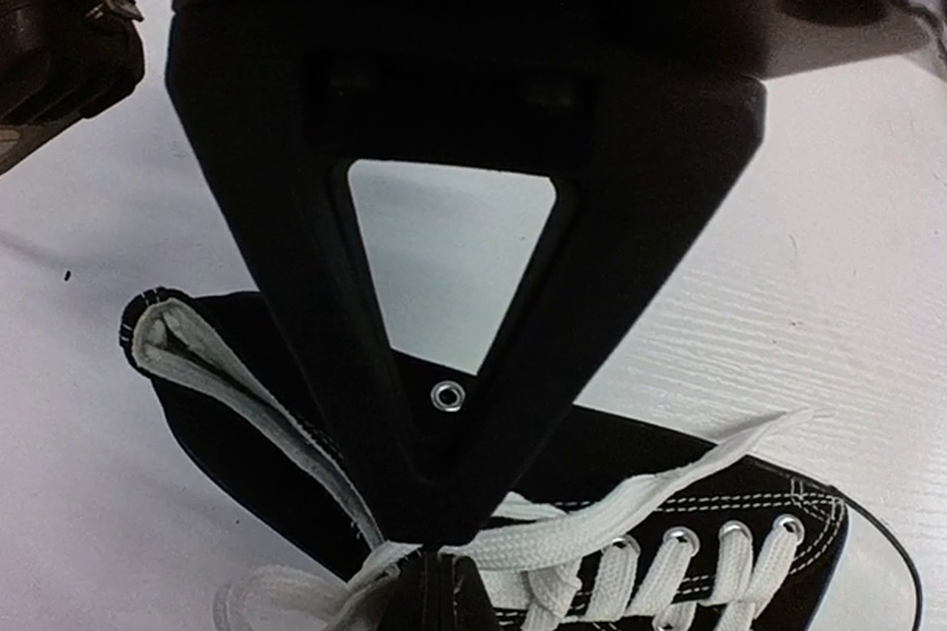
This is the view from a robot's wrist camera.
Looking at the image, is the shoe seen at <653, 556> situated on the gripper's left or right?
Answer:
Confirmed: right.
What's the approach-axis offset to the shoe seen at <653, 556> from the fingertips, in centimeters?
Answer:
0.9 cm.
